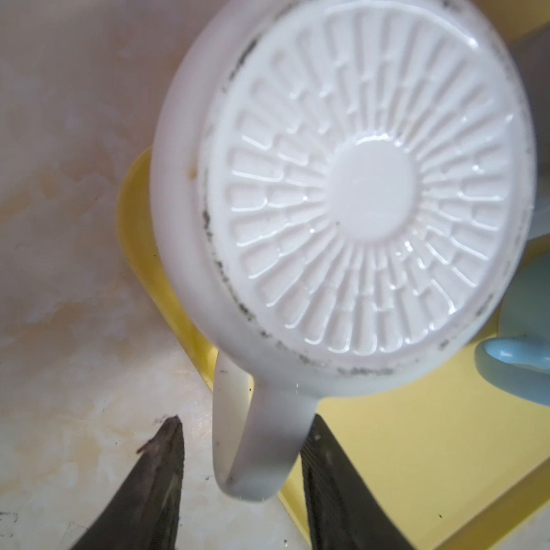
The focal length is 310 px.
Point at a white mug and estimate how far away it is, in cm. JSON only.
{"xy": [343, 167], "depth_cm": 6.4}
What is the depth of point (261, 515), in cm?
16.7
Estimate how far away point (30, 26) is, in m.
0.126
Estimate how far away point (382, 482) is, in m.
0.174
